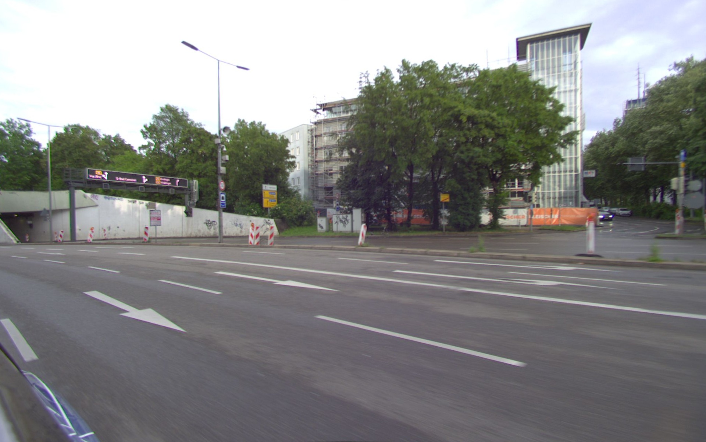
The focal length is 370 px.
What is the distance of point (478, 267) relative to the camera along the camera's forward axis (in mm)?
9679

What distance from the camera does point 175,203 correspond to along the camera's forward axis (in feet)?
176

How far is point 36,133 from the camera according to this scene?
227 feet

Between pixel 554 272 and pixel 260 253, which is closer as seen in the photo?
pixel 554 272

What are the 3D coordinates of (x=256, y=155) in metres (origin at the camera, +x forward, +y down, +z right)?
(41.13, -6.96, -10.25)

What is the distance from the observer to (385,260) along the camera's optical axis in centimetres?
1154

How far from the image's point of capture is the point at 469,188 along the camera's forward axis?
99.1 ft

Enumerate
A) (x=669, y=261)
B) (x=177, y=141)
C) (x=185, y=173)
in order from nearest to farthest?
(x=669, y=261)
(x=185, y=173)
(x=177, y=141)

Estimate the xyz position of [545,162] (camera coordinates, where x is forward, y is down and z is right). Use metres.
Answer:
(28.88, -4.40, 15.57)

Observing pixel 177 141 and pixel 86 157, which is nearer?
pixel 177 141

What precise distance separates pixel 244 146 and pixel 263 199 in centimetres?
653

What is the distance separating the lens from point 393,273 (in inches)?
350

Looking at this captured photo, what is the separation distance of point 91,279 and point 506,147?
30.2 metres

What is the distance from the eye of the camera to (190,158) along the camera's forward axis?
160ft

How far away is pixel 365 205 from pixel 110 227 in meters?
40.3

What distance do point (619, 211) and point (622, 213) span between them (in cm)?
77

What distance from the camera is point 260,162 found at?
4041 centimetres

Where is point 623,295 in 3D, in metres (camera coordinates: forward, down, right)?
(6.18, 1.23, 4.65)

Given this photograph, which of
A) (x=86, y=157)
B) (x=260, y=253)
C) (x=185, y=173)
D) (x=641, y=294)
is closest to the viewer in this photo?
(x=641, y=294)

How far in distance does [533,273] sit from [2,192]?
265 feet

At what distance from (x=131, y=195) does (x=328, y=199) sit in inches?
1191

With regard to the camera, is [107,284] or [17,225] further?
[17,225]

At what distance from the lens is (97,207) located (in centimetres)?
5491
